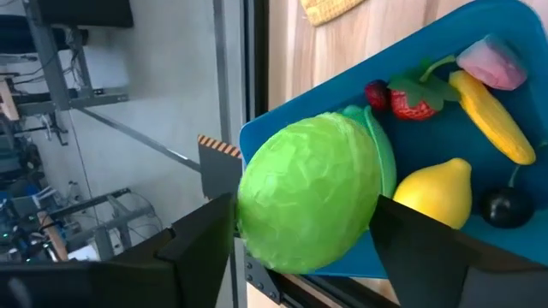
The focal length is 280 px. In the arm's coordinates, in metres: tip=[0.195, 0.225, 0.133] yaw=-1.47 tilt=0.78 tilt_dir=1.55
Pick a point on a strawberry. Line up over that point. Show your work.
Strawberry: pixel (411, 97)
Going straight down, the gripper lands at: (302, 205)
Gap right in the picture ≈ 0.003 m
Gap up in the picture ≈ 0.038 m
Picture right, in the arm's axes = (cos(yaw), sin(yaw)) = (cos(-1.47), sin(-1.47)) = (0.101, -0.995)
Picture up, in the arm's axes = (-sin(yaw), cos(yaw)) = (0.995, 0.101)
Move = gap right * picture right + gap up * picture up = 0.003 * (0.101, -0.995) + 0.038 * (0.995, 0.101) = (0.038, 0.001) m
Target = tip + move = (0.195, 0.225) + (0.038, 0.001) = (0.233, 0.226) m
Distance to move = sqrt(0.038^2 + 0.001^2) = 0.038 m
Lined up to begin with (within 0.02 m)? 0.038 >= 0.02, so no
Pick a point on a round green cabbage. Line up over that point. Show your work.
Round green cabbage: pixel (309, 204)
Going straight down, the gripper lands at: (302, 205)
Gap right in the picture ≈ 0.017 m
Gap up in the picture ≈ 0.012 m
Picture right, in the arm's axes = (cos(yaw), sin(yaw)) = (cos(-1.47), sin(-1.47)) = (0.101, -0.995)
Picture up, in the arm's axes = (-sin(yaw), cos(yaw)) = (0.995, 0.101)
Move = gap right * picture right + gap up * picture up = 0.017 * (0.101, -0.995) + 0.012 * (0.995, 0.101) = (0.014, -0.016) m
Target = tip + move = (0.195, 0.225) + (0.014, -0.016) = (0.209, 0.209) m
Distance to move = sqrt(0.014^2 + (-0.016)^2) = 0.021 m
Lined up to begin with (within 0.02 m)? 0.021 >= 0.02, so no
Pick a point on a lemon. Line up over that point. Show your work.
Lemon: pixel (435, 196)
Going straight down, the gripper lands at: (302, 205)
Gap right in the picture ≈ 0.026 m
Gap up in the picture ≈ -0.016 m (measured parallel to the ground, though from here the point appears above the landing spot)
Picture right, in the arm's axes = (cos(yaw), sin(yaw)) = (cos(-1.47), sin(-1.47)) = (0.101, -0.995)
Picture up, in the arm's axes = (-sin(yaw), cos(yaw)) = (0.995, 0.101)
Move = gap right * picture right + gap up * picture up = 0.026 * (0.101, -0.995) + (-0.016) * (0.995, 0.101) = (-0.013, -0.027) m
Target = tip + move = (0.195, 0.225) + (-0.013, -0.027) = (0.182, 0.198) m
Distance to move = sqrt((-0.013)^2 + (-0.027)^2) = 0.030 m
Lined up to begin with (within 0.02 m)? 0.030 >= 0.02, so no
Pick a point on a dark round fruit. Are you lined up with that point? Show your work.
Dark round fruit: pixel (505, 206)
Going straight down, the gripper lands at: (302, 205)
Gap right in the picture ≈ 0.056 m
Gap up in the picture ≈ -0.020 m
Picture right, in the arm's axes = (cos(yaw), sin(yaw)) = (cos(-1.47), sin(-1.47)) = (0.101, -0.995)
Picture up, in the arm's axes = (-sin(yaw), cos(yaw)) = (0.995, 0.101)
Move = gap right * picture right + gap up * picture up = 0.056 * (0.101, -0.995) + (-0.020) * (0.995, 0.101) = (-0.014, -0.058) m
Target = tip + move = (0.195, 0.225) + (-0.014, -0.058) = (0.181, 0.167) m
Distance to move = sqrt((-0.014)^2 + (-0.058)^2) = 0.060 m
Lined up (within 0.02 m)? 0.060 >= 0.02, so no
